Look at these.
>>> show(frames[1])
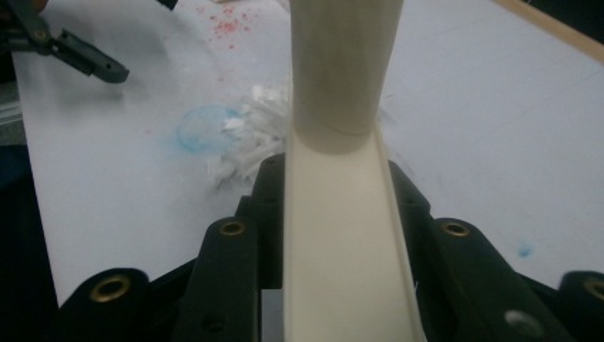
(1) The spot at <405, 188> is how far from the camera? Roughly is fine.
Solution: about 9 centimetres
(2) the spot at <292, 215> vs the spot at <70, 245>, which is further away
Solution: the spot at <70, 245>
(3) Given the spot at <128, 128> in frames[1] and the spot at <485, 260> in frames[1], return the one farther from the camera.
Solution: the spot at <128, 128> in frames[1]
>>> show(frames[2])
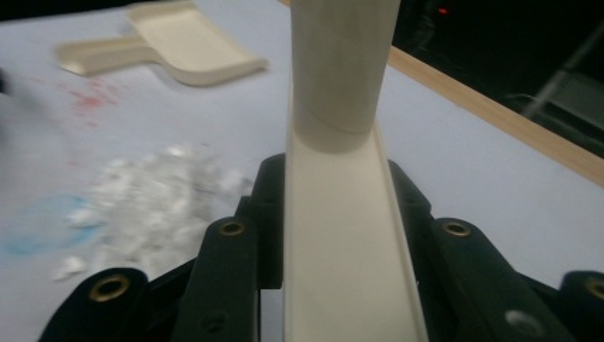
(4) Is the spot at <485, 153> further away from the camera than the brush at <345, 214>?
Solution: yes
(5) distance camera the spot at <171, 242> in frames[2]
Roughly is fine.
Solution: about 20 centimetres
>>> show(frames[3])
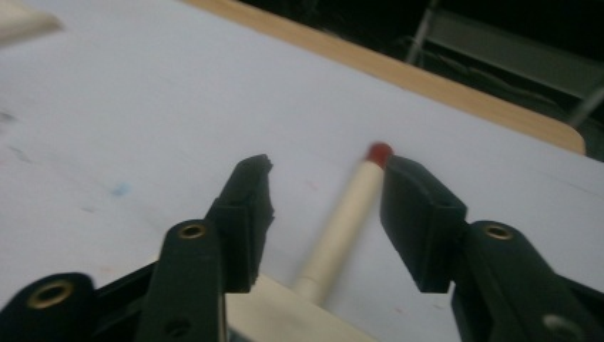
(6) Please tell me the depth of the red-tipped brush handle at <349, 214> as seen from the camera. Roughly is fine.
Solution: about 22 centimetres
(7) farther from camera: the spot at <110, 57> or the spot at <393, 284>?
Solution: the spot at <110, 57>
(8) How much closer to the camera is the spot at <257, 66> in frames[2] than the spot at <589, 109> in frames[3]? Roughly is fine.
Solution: 83 centimetres
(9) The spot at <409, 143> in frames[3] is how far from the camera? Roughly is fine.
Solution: about 29 centimetres
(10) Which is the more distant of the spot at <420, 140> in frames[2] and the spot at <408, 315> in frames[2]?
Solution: the spot at <420, 140> in frames[2]
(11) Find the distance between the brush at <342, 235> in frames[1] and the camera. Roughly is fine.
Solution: about 8 centimetres
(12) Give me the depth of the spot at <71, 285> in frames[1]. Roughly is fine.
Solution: about 15 centimetres
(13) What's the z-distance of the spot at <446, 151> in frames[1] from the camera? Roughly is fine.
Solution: about 22 centimetres
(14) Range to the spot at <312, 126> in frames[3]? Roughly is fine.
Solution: about 29 centimetres
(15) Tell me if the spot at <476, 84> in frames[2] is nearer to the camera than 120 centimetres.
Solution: no
